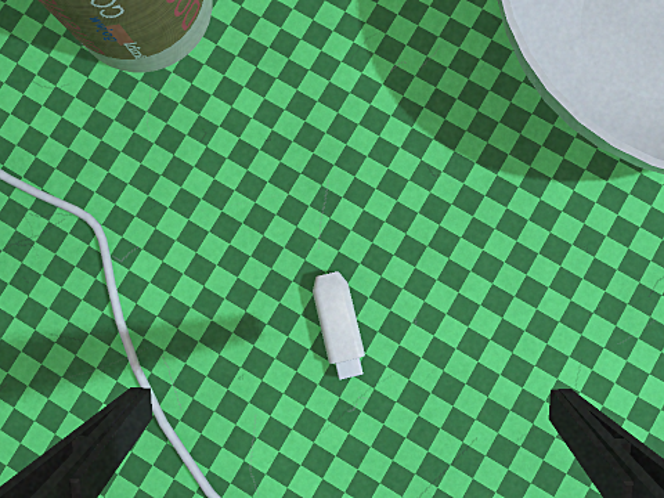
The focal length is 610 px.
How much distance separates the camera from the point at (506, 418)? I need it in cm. 26.9 centimeters
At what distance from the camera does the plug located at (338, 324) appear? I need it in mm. 267 millimeters
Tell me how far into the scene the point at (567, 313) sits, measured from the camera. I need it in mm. 273 millimeters
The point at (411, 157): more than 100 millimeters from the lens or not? yes
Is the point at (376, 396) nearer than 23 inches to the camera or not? yes
